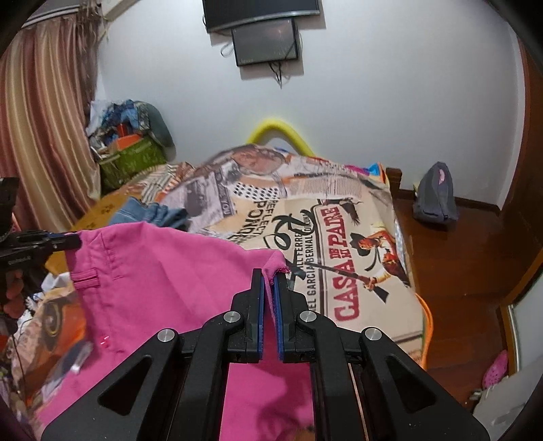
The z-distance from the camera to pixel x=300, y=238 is 35.4 cm.
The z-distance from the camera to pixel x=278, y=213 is 46.6 cm.
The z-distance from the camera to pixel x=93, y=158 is 127.8 cm.
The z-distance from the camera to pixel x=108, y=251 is 16.6 cm.
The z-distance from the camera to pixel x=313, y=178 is 53.9 cm.
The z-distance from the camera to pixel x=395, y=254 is 32.3 cm.
